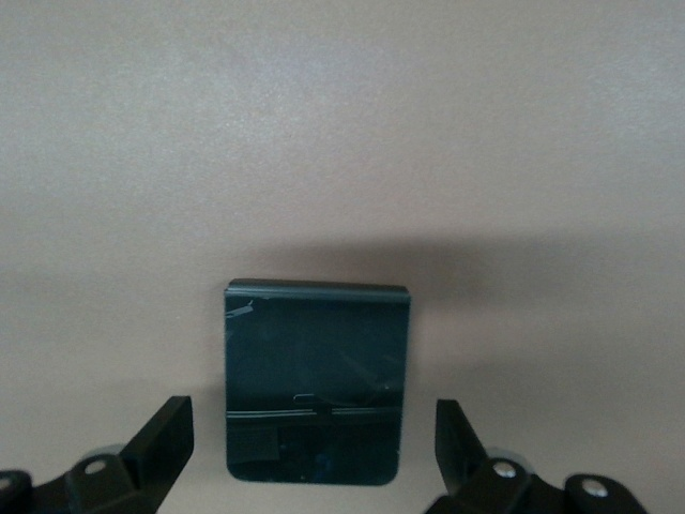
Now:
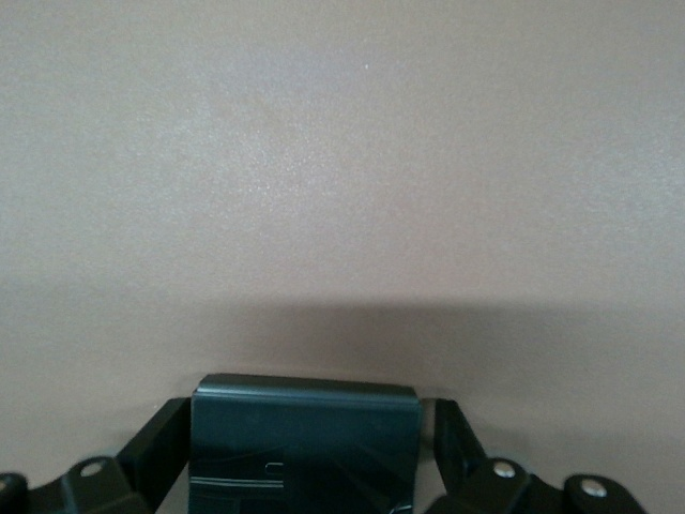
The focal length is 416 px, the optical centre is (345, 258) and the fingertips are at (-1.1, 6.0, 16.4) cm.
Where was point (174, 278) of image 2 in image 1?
[176, 210]
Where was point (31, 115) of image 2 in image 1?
[25, 80]
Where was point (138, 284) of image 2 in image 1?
[146, 218]
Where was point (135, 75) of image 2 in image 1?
[108, 31]
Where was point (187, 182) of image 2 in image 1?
[172, 124]
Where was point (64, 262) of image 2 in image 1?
[82, 207]
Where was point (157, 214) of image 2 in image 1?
[151, 156]
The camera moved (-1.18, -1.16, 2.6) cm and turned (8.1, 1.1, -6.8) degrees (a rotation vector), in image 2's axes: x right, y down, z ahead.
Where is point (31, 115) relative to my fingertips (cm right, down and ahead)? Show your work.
Match in image 1: (25, 80)
Lens distortion: small
Corrected for the turn = (25, 80) rotated by (-8.1, -1.1, 6.8) degrees = (49, 109)
Parallax in x = 49 − 31 = 18 px
Pixels from centre = 49 − 345 = -296 px
Depth = (focal length × move right − pixels from centre × move ahead) ÷ parallax = (416 × (-1.18) − (-296) × 2.6) ÷ 18 = (-490.88 − (-769.6)) ÷ 18 = 278.72 ÷ 18 = 15.5 cm
Right of the camera = (x − centre x) × depth ÷ focal length = (31 − 345) × 15.5 ÷ 416 = -11.7 cm
Down from the camera = (y − centre y) × depth ÷ focal length = (115 − 258) × 15.5 ÷ 416 = -5.3 cm
From the fingertips = (right, down, depth) − fingertips = (-11.7, -5.3, 15.5) − (-1.1, 6.0, 16.4) = (-10.6, -11.3, -0.9) cm
Is that point where the fingertips would close? no
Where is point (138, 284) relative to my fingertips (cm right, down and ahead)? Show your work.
Match in image 1: (146, 218)
Lens distortion: small
Corrected for the turn = (146, 218) rotated by (-8.1, -1.1, 6.8) degrees = (140, 253)
Parallax in y = 253 − 284 = -31 px
Pixels from centre = 253 − 258 = -5 px
Depth = (focal length × move down − pixels from centre × move ahead) ÷ parallax = (416 × (-1.16) − (-5) × 2.6) ÷ (-31) = (-482.56 − (-13)) ÷ (-31) = -469.56 ÷ (-31) = 15.1 cm
Right of the camera = (x − centre x) × depth ÷ focal length = (138 − 345) × 15.1 ÷ 416 = -7.5 cm
Down from the camera = (y − centre y) × depth ÷ focal length = (284 − 258) × 15.1 ÷ 416 = 0.9 cm
From the fingertips = (right, down, depth) − fingertips = (-7.5, 0.9, 15.1) − (-1.1, 6.0, 16.4) = (-6.4, -5.1, -1.3) cm
Is that point where the fingertips would close? no
